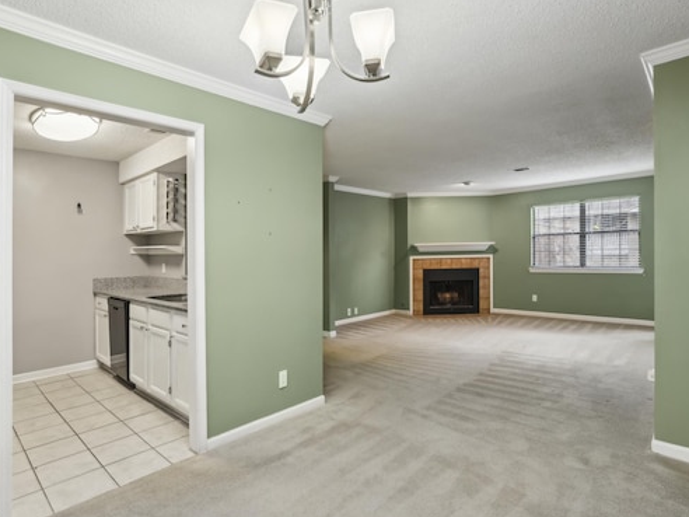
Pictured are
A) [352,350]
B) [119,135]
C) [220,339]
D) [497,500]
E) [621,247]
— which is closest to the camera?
[497,500]

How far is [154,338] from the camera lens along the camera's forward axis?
11.1ft

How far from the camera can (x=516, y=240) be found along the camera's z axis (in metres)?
8.39

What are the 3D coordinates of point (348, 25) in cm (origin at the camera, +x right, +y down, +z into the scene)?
(1, -125, 209)

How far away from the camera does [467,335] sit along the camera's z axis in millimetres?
6532

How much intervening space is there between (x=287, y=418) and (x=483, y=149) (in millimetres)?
3799

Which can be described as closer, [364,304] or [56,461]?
[56,461]

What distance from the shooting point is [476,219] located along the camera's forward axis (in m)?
8.66

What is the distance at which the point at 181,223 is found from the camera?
168 inches

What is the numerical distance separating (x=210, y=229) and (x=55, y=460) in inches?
72.6

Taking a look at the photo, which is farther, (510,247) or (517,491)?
(510,247)

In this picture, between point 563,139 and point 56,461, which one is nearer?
point 56,461

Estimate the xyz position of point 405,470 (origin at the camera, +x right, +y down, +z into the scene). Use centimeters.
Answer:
(37, 131, 250)

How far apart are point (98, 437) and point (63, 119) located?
242 centimetres

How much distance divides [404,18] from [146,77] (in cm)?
159

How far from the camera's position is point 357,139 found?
14.0 feet

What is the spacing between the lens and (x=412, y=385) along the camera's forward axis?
160 inches

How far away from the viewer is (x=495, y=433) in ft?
9.99

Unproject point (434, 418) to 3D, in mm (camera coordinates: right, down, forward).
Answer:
(723, 1295, 3298)

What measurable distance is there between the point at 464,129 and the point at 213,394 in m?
3.39

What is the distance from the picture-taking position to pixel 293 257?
328 centimetres

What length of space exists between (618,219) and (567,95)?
510 centimetres

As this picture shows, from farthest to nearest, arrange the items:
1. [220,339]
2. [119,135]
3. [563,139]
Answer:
[563,139] > [119,135] > [220,339]
